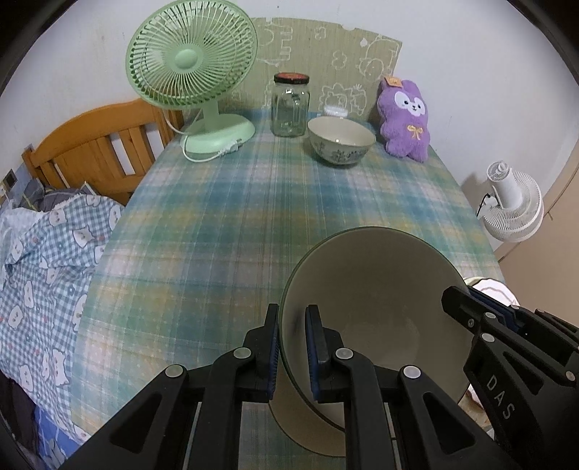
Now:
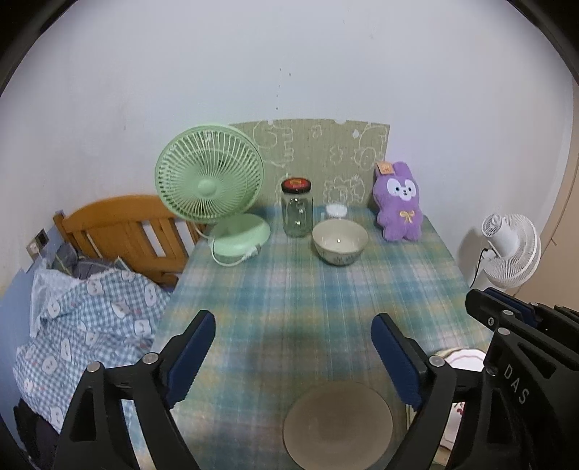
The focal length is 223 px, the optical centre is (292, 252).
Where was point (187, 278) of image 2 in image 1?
[150, 179]
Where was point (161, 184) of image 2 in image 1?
[132, 64]
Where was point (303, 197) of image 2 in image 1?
[298, 90]
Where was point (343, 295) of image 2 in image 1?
[344, 197]
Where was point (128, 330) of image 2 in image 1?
[88, 259]
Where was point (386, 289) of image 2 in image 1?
[393, 199]
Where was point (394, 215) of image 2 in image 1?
[401, 128]
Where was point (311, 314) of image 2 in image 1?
[302, 214]
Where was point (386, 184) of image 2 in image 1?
[393, 96]
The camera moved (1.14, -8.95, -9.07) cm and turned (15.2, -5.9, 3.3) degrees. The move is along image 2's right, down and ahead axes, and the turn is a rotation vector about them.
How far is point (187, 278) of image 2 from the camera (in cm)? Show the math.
Same point in image 1: (150, 179)
Lens distortion: too large to triangulate
Estimated depth ≈ 49.1 cm
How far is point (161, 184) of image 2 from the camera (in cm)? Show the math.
Same point in image 1: (132, 64)
Lens distortion: too large to triangulate
Estimated depth ≈ 36.2 cm
